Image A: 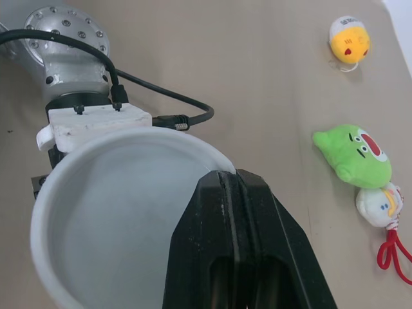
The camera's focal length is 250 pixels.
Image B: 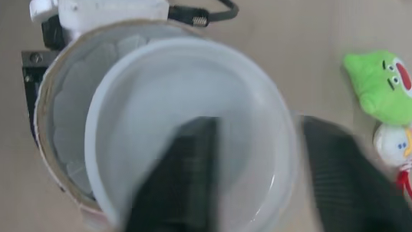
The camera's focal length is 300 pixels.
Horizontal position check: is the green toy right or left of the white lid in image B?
right

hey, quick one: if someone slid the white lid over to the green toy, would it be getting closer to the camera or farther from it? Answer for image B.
farther

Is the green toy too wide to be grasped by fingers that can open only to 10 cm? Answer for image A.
no

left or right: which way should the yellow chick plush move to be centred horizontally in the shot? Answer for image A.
left

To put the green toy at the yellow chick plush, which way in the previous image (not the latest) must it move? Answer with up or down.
up

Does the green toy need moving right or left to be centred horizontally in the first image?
left

